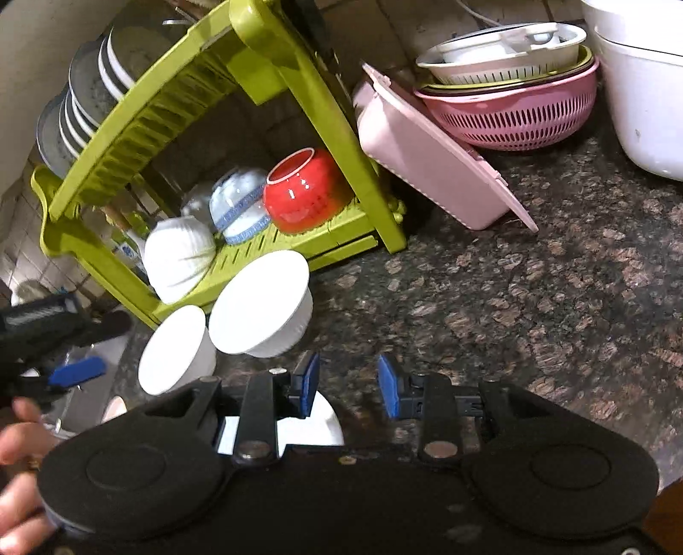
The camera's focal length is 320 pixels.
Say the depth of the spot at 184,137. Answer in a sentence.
The depth is 52.5 centimetres.
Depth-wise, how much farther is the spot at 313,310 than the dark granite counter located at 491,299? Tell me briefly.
Something like 10.2 centimetres.
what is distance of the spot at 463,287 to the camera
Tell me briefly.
Roughly 27.6 centimetres.
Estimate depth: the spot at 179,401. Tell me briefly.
Looks like 7.3 centimetres.
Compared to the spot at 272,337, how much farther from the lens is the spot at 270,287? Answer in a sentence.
Depth difference is 7.2 centimetres.
